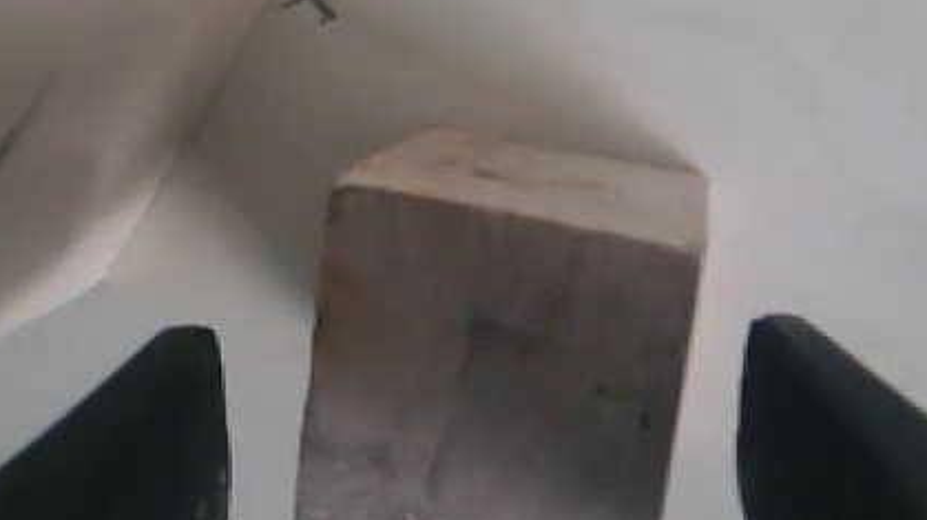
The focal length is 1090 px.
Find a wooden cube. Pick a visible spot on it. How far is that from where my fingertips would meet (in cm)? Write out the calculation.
Where the fingertips would meet: at (484, 406), depth ≈ 12.0 cm
Wooden cube: at (505, 319), depth ≈ 11.1 cm
Forward = object depth - fingertip depth = 11.1 - 12.0 = -0.9 cm
Right of the fingertips ≈ 0.2 cm
Down from the fingertips ≈ -1.1 cm
Straight-line distance = √(forward² + right² + down²) = √((-0.9)² + 0.2² + (-1.1)²) = 1.4 cm
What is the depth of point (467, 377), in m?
0.113
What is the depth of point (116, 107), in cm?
13.3
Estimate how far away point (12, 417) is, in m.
0.180
